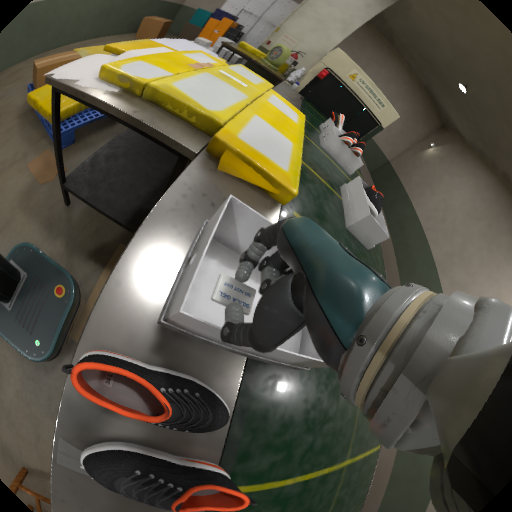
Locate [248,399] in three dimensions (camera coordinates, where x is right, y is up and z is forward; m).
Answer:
(-0.013, -0.242, 0.287)

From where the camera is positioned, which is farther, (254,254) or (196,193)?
(196,193)

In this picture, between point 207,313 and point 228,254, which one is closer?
point 207,313

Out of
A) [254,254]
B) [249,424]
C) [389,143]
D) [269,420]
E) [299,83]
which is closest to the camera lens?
[254,254]

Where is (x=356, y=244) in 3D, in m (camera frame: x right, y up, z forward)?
(0.404, 0.046, 0.755)

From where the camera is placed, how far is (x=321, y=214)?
0.661 meters

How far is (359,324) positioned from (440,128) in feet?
21.244

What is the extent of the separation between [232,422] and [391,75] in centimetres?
587.1

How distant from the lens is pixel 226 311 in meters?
0.163

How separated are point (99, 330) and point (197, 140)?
1.529 feet

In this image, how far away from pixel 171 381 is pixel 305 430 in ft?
1.072

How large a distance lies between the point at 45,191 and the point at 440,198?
5.250 metres

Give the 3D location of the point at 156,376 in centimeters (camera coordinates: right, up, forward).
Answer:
(-11.1, -13.5, 18.3)

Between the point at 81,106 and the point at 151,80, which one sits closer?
the point at 151,80

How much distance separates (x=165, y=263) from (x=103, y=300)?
114mm

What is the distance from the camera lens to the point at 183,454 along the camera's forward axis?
186 millimetres

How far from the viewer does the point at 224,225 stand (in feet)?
1.072

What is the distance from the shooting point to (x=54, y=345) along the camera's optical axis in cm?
41.8

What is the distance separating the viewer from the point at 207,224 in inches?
12.61

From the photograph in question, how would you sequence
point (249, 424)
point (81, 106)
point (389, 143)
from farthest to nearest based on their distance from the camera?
point (389, 143), point (81, 106), point (249, 424)

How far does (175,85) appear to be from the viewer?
40.5cm

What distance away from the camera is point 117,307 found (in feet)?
0.762

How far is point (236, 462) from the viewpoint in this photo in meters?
0.218
